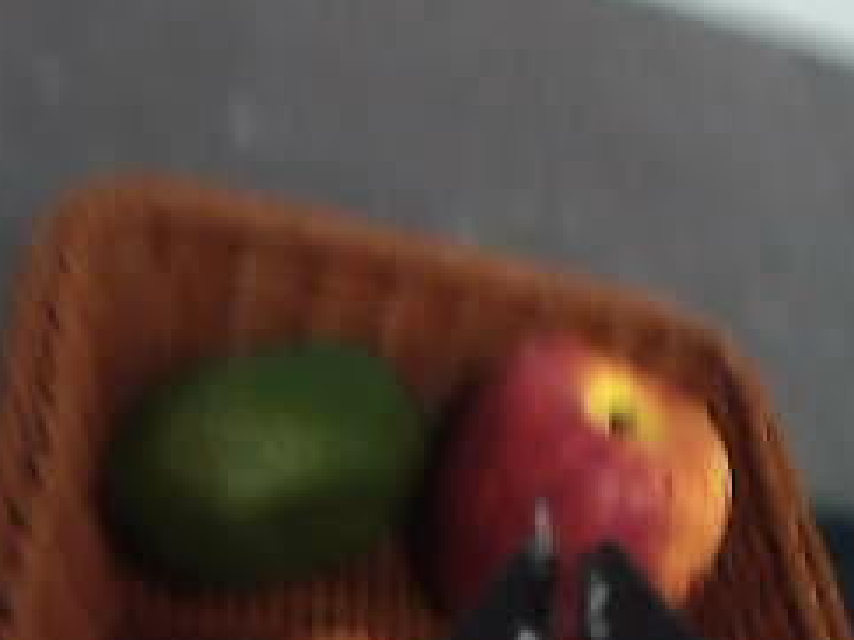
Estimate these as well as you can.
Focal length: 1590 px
Which side of the avocado at [267, 463], left or right in the camera view, faces away from the apple at [579, 435]?
(A) left (B) right
A
Looking from the camera, where would a wedge on the avocado at [267, 463] stop it from drifting sideways into the apple at [579, 435], left or right?
(A) right (B) left
A
